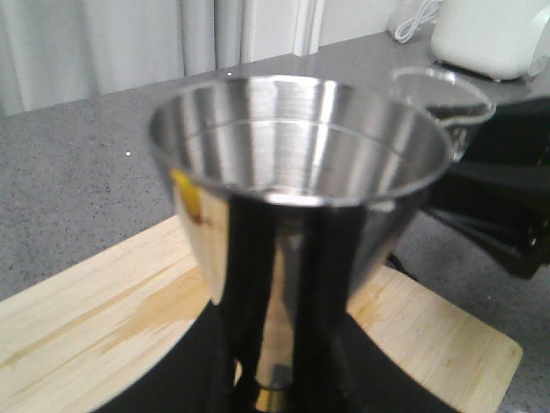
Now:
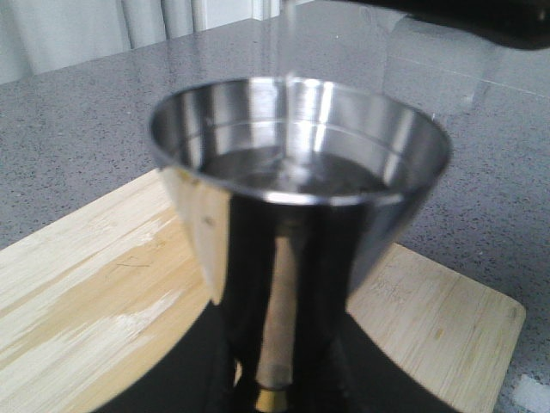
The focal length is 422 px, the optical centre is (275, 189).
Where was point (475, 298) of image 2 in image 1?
[482, 337]
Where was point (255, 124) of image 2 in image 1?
moved
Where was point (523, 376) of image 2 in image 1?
[516, 404]
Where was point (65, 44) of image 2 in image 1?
[130, 69]
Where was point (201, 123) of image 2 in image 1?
moved
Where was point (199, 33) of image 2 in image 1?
[244, 64]
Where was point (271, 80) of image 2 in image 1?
moved
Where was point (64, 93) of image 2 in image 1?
[129, 115]
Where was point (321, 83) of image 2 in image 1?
moved
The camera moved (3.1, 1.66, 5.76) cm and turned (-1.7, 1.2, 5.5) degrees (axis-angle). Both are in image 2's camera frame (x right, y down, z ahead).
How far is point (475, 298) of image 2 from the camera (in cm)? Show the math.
In image 1: (482, 337)
Lens distortion: small
With the camera's turn undone = (482, 337) rotated by (1.7, -1.2, -5.5) degrees = (482, 302)
Shift in x = 482 - 475 = 7 px, too small to triangulate
Depth by eye ≈ 25.3 cm
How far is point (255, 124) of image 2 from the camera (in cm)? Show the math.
In image 1: it moved, so can't triangulate
Depth by eye ≈ 9.3 cm
